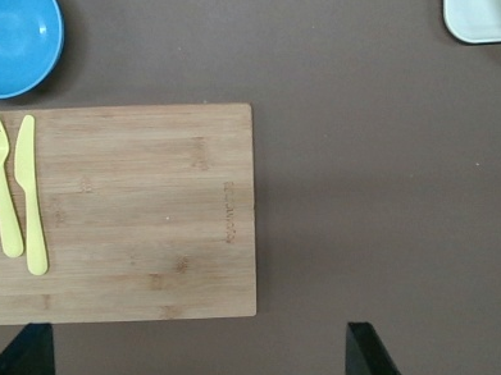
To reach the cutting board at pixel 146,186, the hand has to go left.
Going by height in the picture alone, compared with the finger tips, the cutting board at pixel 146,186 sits higher.
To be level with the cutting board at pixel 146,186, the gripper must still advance 0.370 m.
